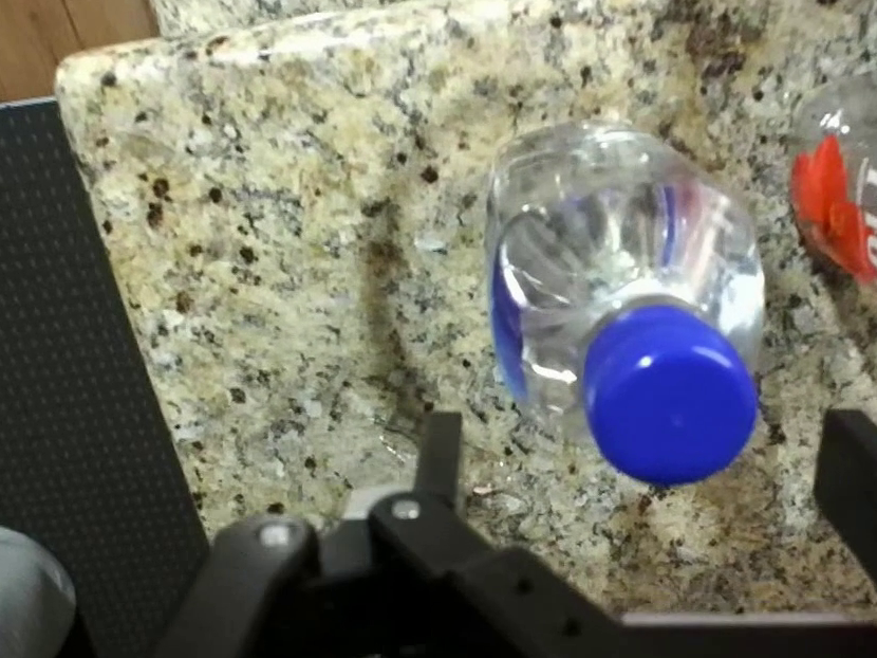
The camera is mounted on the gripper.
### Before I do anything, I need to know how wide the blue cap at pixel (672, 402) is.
2.8 cm

